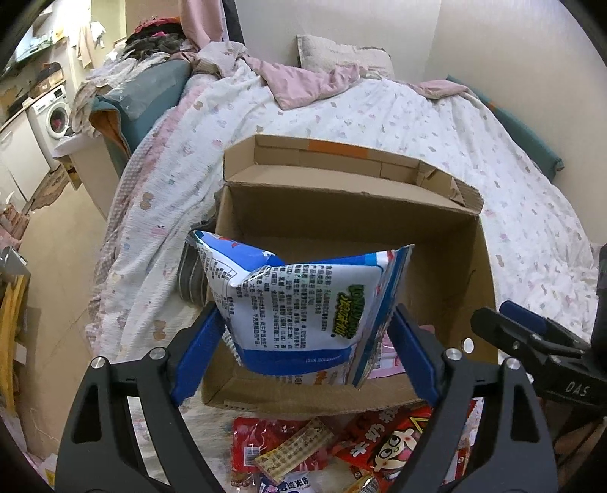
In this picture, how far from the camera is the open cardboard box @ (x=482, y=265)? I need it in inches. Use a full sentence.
The open cardboard box @ (x=482, y=265) lies at roughly 8.2 in from the camera.
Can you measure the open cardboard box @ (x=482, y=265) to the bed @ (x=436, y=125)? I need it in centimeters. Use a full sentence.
In the real scene, the open cardboard box @ (x=482, y=265) and the bed @ (x=436, y=125) are separated by 69.9 cm, point to point.
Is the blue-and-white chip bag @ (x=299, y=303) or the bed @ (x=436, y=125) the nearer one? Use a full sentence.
In the comparison between the blue-and-white chip bag @ (x=299, y=303) and the bed @ (x=436, y=125), the closer to the camera is the blue-and-white chip bag.
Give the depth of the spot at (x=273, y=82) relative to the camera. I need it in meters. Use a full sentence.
The range from the camera to the spot at (x=273, y=82) is 0.616 m.
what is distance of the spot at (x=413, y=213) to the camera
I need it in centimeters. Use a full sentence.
The spot at (x=413, y=213) is at a depth of 22.6 cm.
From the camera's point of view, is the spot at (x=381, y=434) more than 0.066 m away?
yes
